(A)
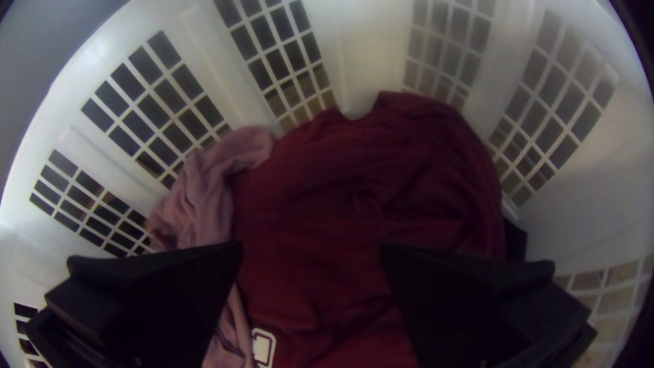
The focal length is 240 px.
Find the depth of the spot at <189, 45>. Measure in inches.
6.4in
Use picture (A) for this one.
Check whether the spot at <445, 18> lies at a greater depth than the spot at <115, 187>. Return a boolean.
False
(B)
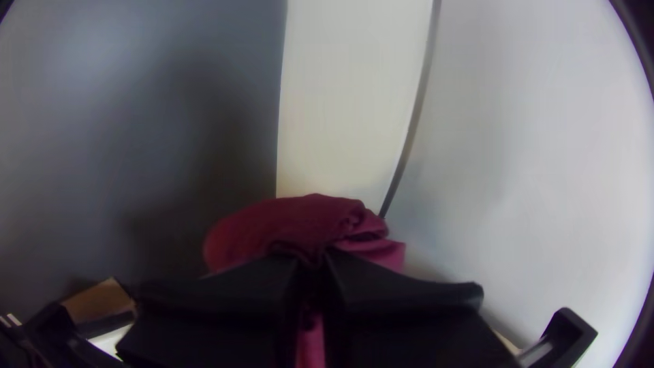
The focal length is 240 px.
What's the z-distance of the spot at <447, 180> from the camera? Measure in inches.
18.0in
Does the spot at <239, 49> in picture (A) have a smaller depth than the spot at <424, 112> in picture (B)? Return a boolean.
True
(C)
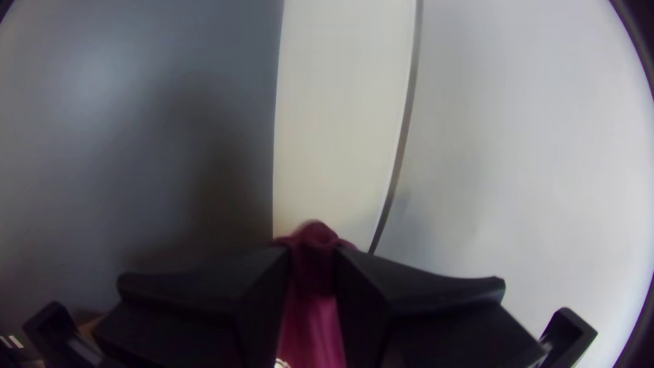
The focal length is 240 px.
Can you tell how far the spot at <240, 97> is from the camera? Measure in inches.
32.7in
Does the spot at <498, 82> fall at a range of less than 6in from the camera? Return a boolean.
False
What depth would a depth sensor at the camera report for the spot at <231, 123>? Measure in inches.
33.2in
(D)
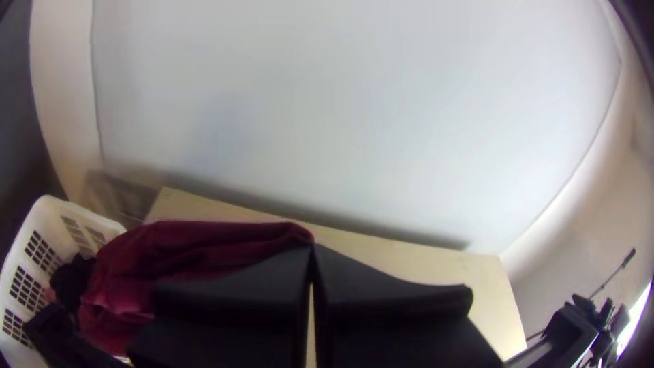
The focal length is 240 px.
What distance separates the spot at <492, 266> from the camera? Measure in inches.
26.6in
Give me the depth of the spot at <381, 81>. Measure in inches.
17.1in
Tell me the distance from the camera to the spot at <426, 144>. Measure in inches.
21.0in
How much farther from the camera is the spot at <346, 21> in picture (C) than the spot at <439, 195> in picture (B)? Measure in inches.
3.3in
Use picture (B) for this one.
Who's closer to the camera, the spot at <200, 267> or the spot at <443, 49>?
The spot at <443, 49>
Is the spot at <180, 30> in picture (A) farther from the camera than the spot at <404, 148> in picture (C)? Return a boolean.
False
